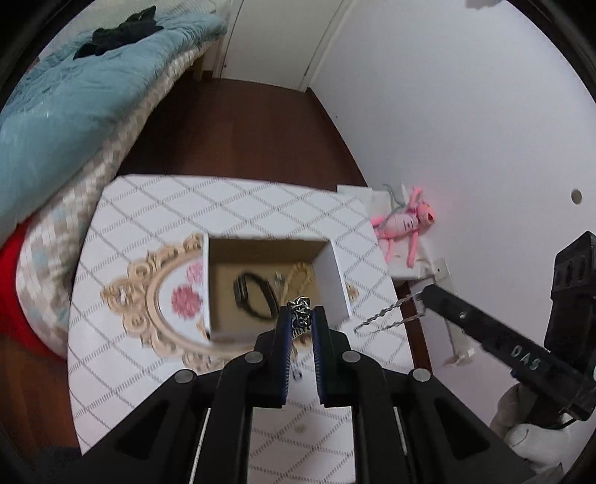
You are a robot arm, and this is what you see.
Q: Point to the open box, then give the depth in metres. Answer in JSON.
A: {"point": [337, 275], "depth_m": 0.314}
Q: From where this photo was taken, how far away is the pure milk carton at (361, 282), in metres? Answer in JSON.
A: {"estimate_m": null}
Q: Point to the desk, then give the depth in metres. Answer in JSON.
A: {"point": [148, 372], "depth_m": 0.216}
